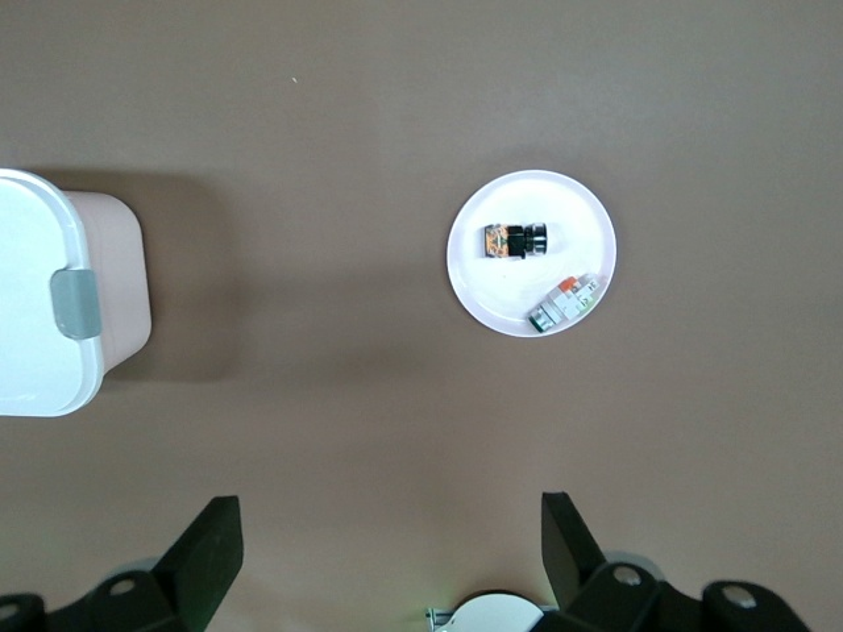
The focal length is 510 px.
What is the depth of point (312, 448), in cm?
65.9
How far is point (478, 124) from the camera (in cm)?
55.0
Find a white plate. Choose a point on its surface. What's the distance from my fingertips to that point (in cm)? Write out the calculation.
Where the fingertips would meet: pixel (391, 503), depth ≈ 16.4 cm
White plate: pixel (498, 290), depth ≈ 58.8 cm
Ahead = object depth - fingertip depth = 58.8 - 16.4 = 42.4 cm
Right of the fingertips ≈ 9.6 cm
Down from the fingertips ≈ -9.2 cm
Total distance = √(ahead² + right² + down²) = √(42.4² + 9.6² + (-9.2)²) = 44.4 cm
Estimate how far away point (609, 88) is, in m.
0.53
